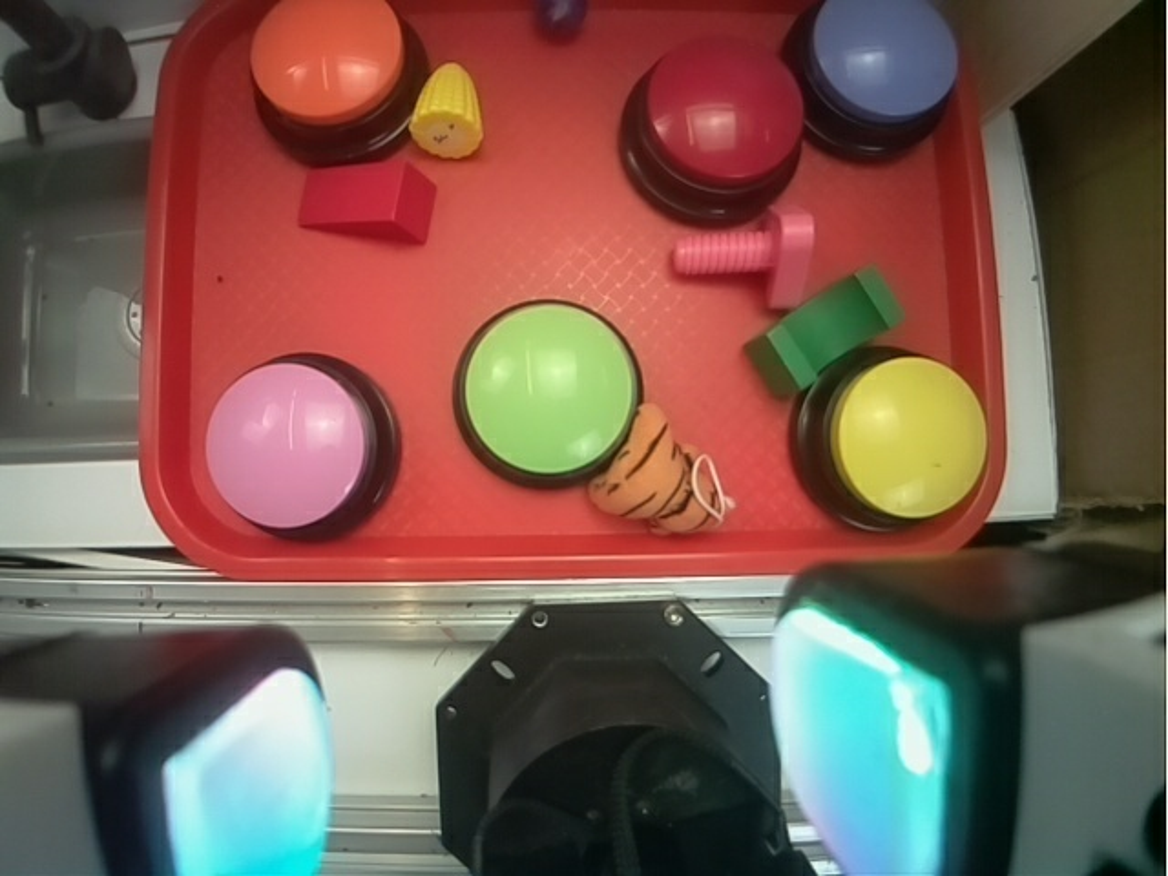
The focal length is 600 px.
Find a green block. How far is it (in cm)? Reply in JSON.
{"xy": [822, 331], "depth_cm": 28.0}
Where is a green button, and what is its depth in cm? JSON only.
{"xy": [550, 387], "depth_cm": 25.8}
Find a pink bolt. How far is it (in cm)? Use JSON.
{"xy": [749, 254], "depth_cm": 27.1}
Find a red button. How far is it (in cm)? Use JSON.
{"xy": [718, 112], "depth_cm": 25.8}
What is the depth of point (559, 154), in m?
0.296
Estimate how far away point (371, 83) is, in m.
0.264
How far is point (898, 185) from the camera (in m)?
0.293
